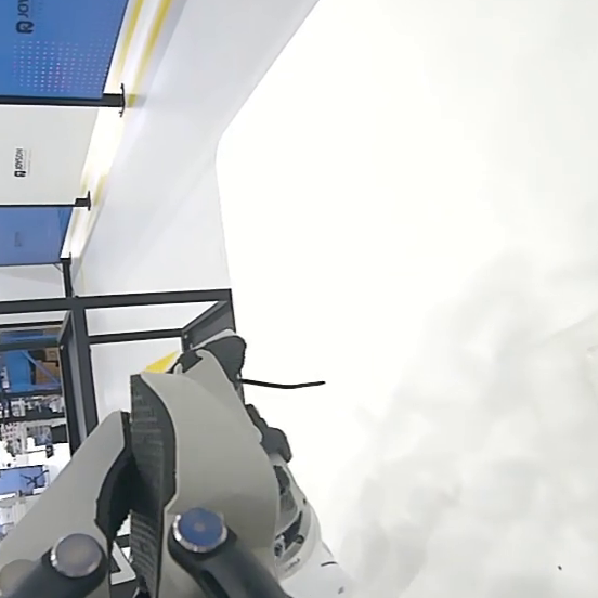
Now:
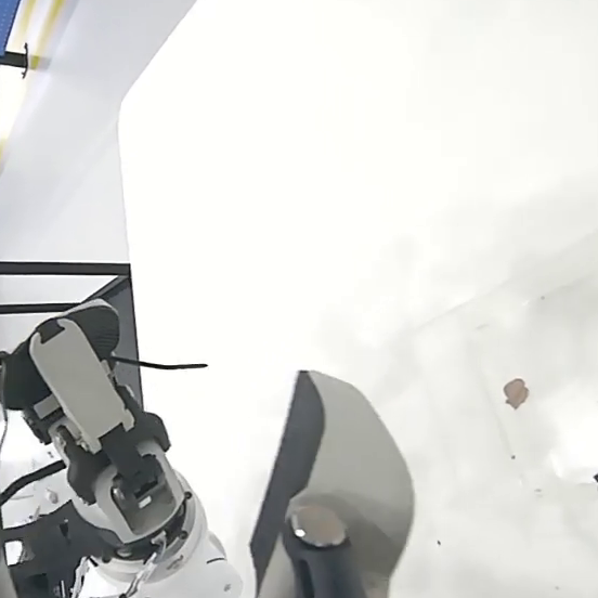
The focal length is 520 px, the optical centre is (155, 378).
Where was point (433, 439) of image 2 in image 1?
[549, 461]
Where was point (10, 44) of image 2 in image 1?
[107, 87]
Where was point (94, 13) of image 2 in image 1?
[183, 50]
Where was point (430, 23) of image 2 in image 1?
[520, 53]
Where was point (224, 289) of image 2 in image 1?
[325, 315]
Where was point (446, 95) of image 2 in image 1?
[542, 121]
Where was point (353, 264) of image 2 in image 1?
[456, 288]
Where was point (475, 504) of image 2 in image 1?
[595, 527]
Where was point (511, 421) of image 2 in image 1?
out of view
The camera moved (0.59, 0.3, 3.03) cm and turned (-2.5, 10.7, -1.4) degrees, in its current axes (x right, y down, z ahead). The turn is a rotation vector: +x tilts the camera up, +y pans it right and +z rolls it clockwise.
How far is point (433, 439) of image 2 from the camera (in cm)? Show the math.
Match in image 1: (549, 461)
Lens distortion: too large to triangulate
Estimated depth ≈ 29.4 cm
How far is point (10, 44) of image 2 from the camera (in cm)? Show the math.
Match in image 1: (107, 87)
Lens distortion: too large to triangulate
Estimated depth ≈ 246.3 cm
